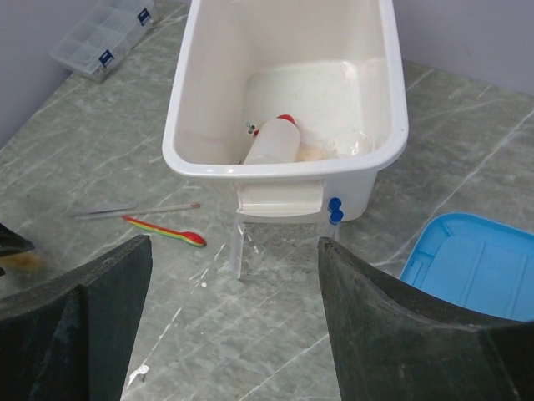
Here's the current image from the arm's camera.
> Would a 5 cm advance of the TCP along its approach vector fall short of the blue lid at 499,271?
yes
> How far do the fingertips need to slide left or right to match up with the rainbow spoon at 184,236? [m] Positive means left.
0.082
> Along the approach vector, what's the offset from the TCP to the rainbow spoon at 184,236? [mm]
206
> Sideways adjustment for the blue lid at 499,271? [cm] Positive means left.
-28.3
